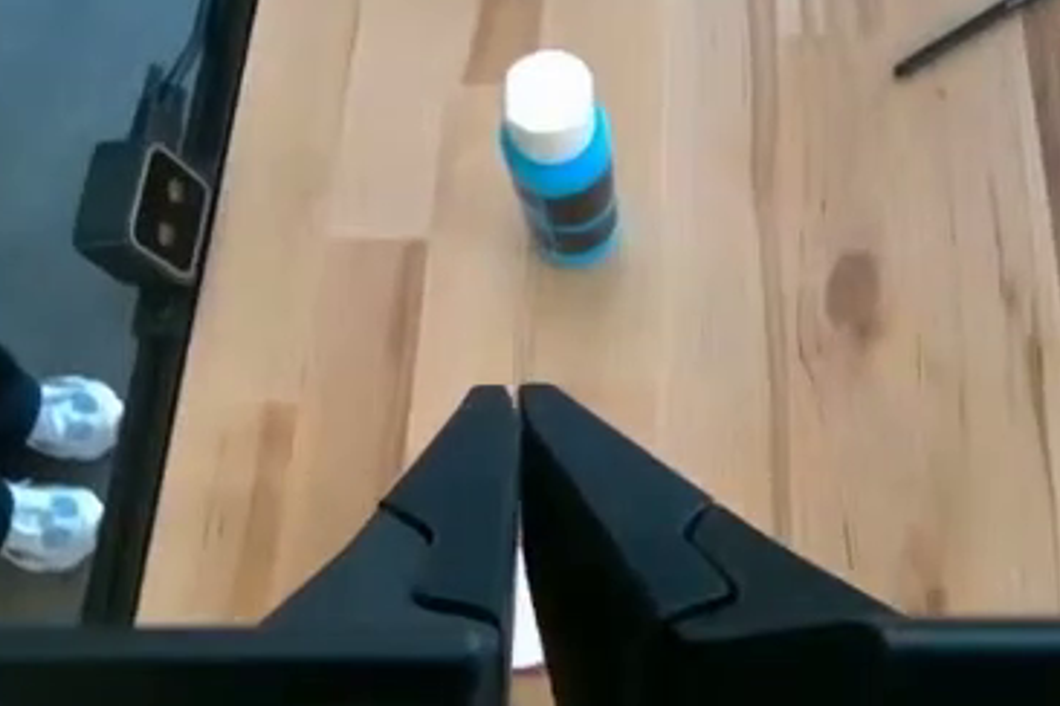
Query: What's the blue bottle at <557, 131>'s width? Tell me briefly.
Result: About 32 millimetres, judging by the image.
